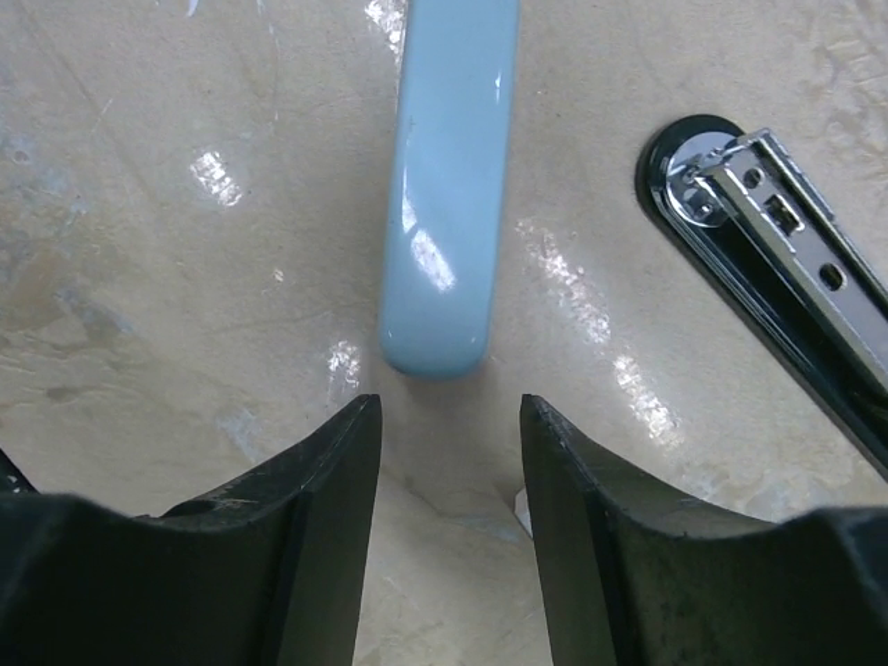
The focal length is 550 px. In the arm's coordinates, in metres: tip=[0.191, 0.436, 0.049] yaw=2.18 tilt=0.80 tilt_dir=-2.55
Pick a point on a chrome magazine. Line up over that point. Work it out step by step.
Chrome magazine: pixel (777, 236)
Spot straight below the gripper: (449, 387)
Offset right in the picture ≈ 0.090 m
Offset up in the picture ≈ 0.047 m
Picture right, in the arm's axes = (cos(yaw), sin(yaw)) = (cos(2.18), sin(2.18)) = (-0.572, 0.820)
Picture up, in the arm's axes = (-sin(yaw), cos(yaw)) = (-0.820, -0.572)
Move = offset right × picture right + offset up × picture up = 0.090 × (-0.572, 0.820) + 0.047 × (-0.820, -0.572) = (-0.090, 0.047) m
Goal = tip + move = (0.191, 0.436) + (-0.090, 0.047) = (0.101, 0.483) m
Length of the move = √((-0.090)² + 0.047²) = 0.102 m
Lined up before the move (within 0.02 m)? 0.102 ≥ 0.02, so no
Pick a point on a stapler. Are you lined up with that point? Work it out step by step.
Stapler: pixel (694, 167)
Spot straight below the gripper: (449, 387)
Offset right in the picture ≈ 0.074 m
Offset up in the picture ≈ 0.070 m
Picture right, in the arm's axes = (cos(yaw), sin(yaw)) = (cos(2.18), sin(2.18)) = (-0.572, 0.820)
Picture up, in the arm's axes = (-sin(yaw), cos(yaw)) = (-0.820, -0.572)
Move = offset right × picture right + offset up × picture up = 0.074 × (-0.572, 0.820) + 0.070 × (-0.820, -0.572) = (-0.100, 0.021) m
Goal = tip + move = (0.191, 0.436) + (-0.100, 0.021) = (0.091, 0.457) m
Length of the move = √((-0.100)² + 0.021²) = 0.102 m
Lined up (within 0.02 m)? 0.102 ≥ 0.02, so no
